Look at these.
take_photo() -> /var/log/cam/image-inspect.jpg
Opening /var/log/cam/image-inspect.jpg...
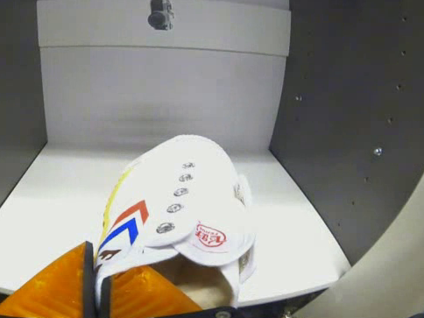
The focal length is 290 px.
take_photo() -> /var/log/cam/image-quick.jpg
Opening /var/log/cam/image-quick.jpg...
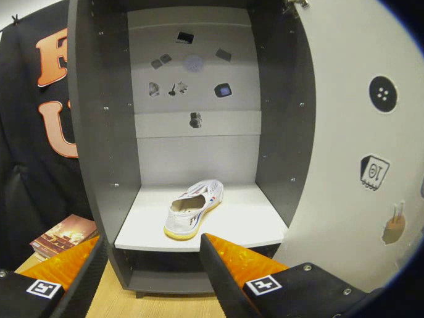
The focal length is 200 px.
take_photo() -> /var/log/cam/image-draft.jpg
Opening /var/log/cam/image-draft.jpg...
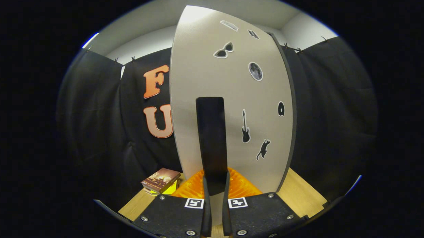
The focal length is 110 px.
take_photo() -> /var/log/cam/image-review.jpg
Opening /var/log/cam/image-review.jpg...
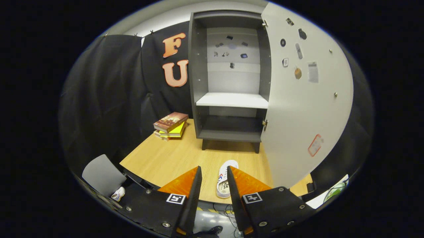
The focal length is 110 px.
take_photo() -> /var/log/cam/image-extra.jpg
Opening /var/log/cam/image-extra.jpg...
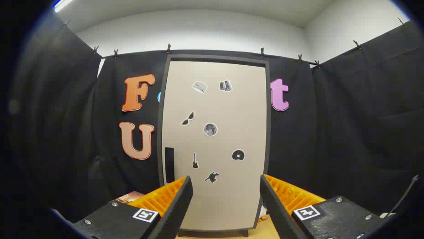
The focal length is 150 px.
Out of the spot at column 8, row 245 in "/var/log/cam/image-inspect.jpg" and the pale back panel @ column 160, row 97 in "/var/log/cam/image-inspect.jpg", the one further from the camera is the pale back panel @ column 160, row 97 in "/var/log/cam/image-inspect.jpg".
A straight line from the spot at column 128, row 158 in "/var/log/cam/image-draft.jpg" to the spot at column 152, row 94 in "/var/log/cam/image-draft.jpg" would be 65.0 centimetres long.
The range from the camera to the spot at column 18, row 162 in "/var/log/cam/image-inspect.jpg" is 25.1 centimetres.
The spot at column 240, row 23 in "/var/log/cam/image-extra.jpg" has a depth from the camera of 126.1 centimetres.
